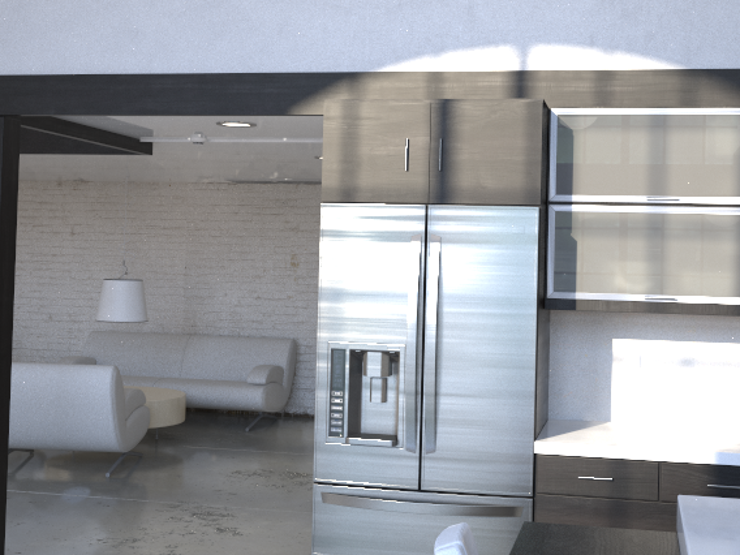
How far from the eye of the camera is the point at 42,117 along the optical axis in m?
6.17

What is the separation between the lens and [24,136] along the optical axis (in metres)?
7.73

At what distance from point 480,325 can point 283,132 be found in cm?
273

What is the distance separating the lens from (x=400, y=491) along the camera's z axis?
14.6 ft

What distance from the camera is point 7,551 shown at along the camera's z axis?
6060mm

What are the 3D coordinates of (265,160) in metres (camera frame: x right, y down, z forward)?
(-0.80, -0.89, 8.76)

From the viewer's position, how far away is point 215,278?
38.0 feet

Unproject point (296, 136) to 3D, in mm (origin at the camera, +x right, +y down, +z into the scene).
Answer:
(-442, -850, 6918)

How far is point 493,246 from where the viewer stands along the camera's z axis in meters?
4.36

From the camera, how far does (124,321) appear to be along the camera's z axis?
9.55m

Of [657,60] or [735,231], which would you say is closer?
[735,231]

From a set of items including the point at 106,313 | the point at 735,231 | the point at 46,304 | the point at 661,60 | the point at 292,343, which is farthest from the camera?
the point at 46,304

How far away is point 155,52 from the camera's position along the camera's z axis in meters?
5.40

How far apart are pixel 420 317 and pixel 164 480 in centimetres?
417

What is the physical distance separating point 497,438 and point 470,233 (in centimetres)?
78

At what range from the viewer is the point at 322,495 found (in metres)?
4.53

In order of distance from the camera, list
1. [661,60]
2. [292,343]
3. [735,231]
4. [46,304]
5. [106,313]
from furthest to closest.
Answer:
[46,304], [292,343], [106,313], [661,60], [735,231]

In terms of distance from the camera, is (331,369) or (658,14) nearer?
(331,369)

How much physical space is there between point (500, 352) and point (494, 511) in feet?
1.94

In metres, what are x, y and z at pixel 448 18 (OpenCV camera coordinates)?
(0.35, -1.15, 5.08)

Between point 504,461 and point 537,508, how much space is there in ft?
0.70

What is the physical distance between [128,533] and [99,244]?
5813 mm

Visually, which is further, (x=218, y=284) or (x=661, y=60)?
(x=218, y=284)
